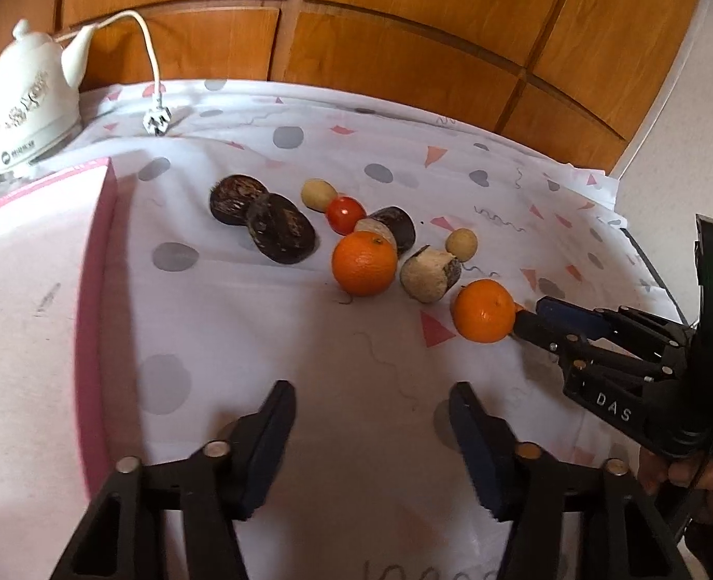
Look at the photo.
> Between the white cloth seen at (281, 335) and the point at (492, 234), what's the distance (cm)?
roughly 23.5 cm
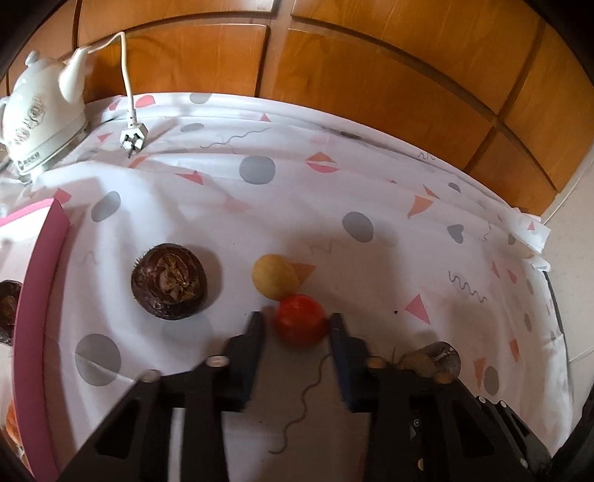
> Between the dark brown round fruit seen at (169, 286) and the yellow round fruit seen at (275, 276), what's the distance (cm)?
roughly 5.8 cm
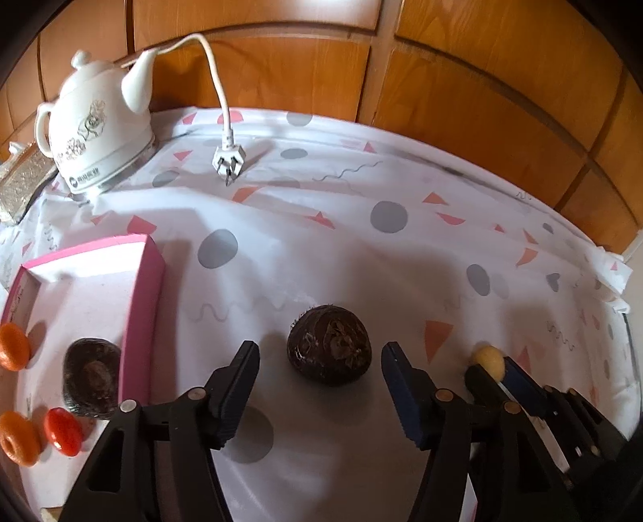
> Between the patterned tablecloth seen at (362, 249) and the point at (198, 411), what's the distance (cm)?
roughly 15.1 cm
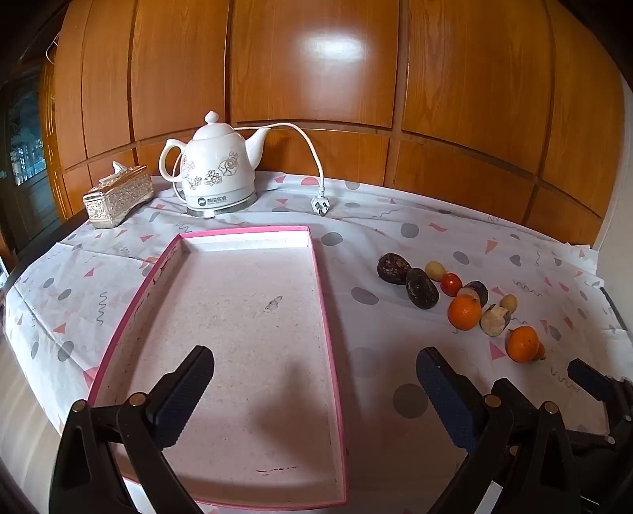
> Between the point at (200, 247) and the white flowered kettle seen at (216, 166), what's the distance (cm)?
roughly 15.9 cm
